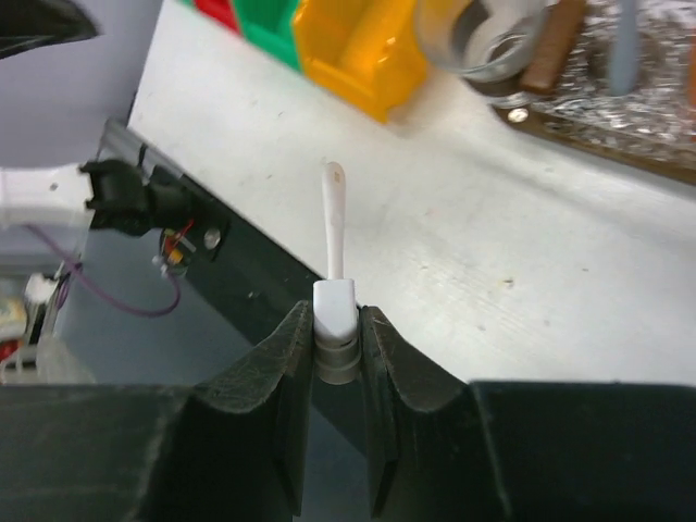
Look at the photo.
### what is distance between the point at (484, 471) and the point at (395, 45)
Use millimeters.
385 mm.

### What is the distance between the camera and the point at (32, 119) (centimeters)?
69.3 cm.

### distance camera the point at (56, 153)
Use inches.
29.4 in.

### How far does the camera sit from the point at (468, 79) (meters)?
0.305 m.

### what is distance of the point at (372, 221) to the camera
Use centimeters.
46.1 cm.

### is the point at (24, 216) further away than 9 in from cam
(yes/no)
Yes.

